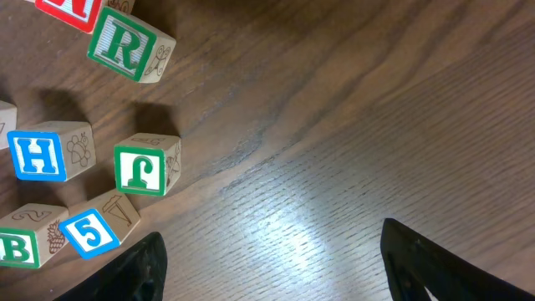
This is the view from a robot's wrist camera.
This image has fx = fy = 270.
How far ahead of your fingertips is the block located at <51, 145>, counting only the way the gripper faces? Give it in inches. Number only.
2.7
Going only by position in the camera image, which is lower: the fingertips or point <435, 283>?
point <435, 283>
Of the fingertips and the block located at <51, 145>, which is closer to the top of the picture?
the block located at <51, 145>
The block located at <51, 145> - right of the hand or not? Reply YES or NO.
NO
